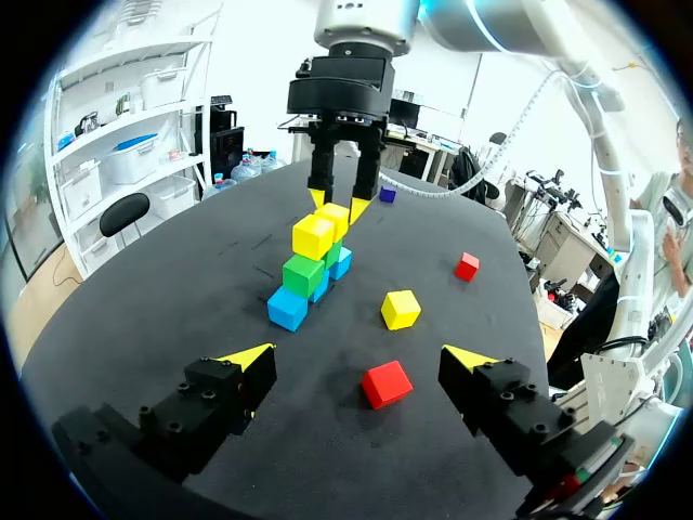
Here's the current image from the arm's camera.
| closer: point (247, 91) or point (470, 91) | point (247, 91) |
| point (247, 272) camera distance (cm) | 26.9 |
| point (470, 91) to point (247, 91) dist (cm) | 265.0 |
| viewer distance to point (435, 354) (cm) | 22.7 |
| shallower of point (466, 341) and point (492, 249) | point (466, 341) |
| measured depth of point (441, 80) (cm) | 213.0 |
